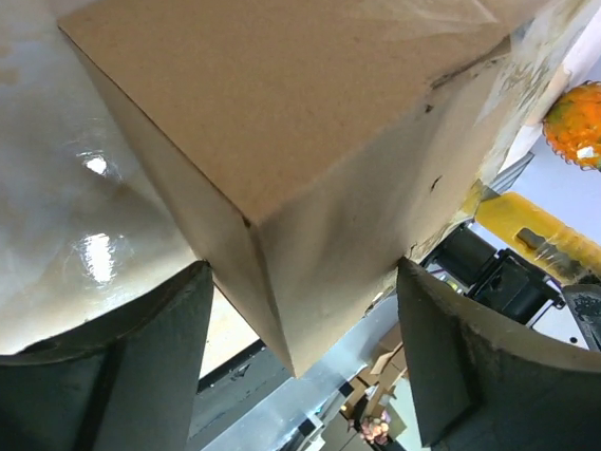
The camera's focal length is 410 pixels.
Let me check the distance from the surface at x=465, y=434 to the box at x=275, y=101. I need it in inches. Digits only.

2.9

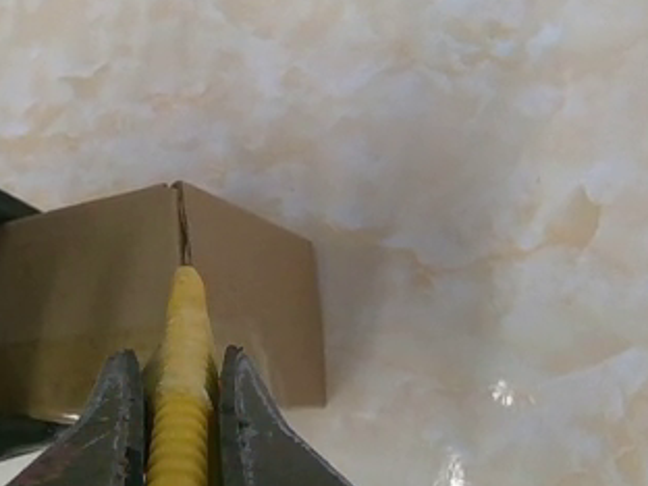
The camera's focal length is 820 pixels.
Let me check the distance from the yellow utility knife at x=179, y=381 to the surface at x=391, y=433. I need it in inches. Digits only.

6.7

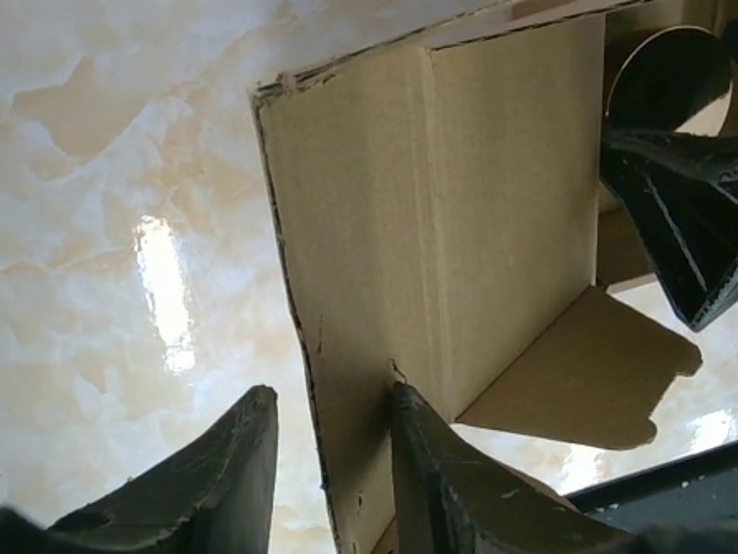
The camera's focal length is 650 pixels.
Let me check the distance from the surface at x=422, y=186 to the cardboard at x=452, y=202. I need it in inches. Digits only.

0.6

